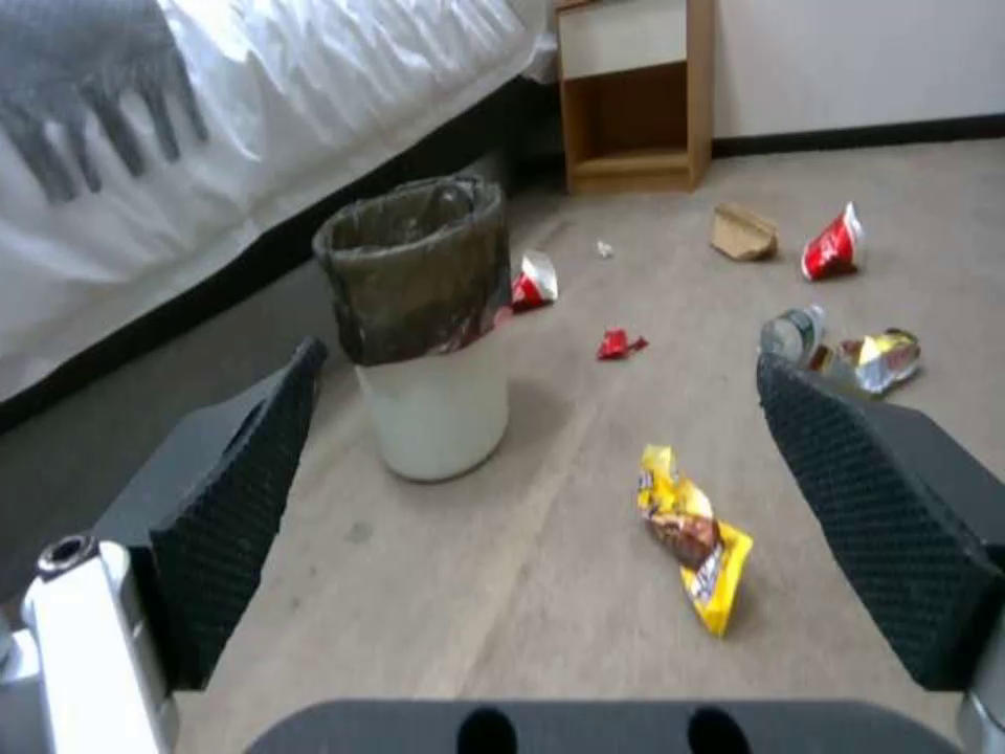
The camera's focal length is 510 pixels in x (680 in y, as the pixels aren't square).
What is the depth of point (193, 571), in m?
0.074
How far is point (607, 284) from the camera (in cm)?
108.0
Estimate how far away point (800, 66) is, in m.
1.449
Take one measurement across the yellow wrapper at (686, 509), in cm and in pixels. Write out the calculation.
Physical size ≈ 16.3 cm
Edges: (650, 445), (735, 595)
Size in pixels = √((735 - 650)² + (595 - 445)²) = 172 px
